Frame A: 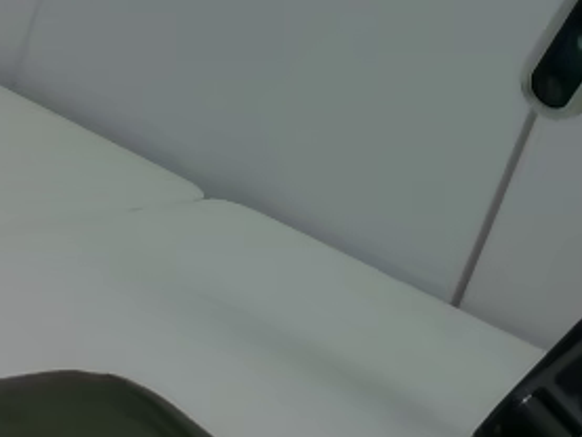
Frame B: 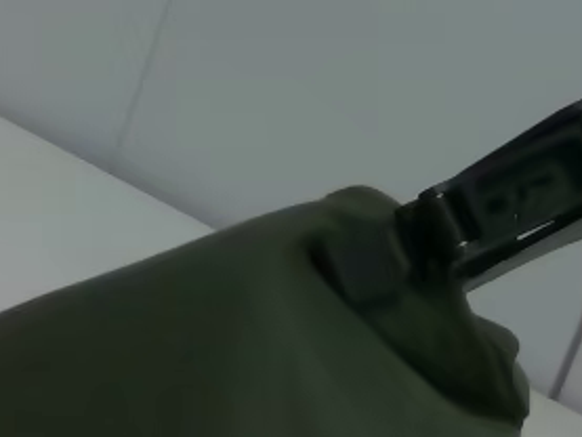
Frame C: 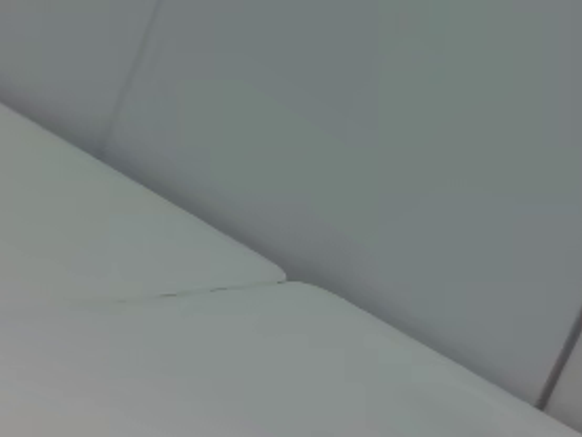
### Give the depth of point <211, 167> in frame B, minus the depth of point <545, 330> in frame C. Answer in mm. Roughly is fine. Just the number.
135

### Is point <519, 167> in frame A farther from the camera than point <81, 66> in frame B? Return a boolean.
False

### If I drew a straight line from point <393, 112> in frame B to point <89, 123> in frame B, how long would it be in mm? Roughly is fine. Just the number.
271

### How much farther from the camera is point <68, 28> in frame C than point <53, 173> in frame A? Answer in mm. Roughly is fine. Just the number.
205

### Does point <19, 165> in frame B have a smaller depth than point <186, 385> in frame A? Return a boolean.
False

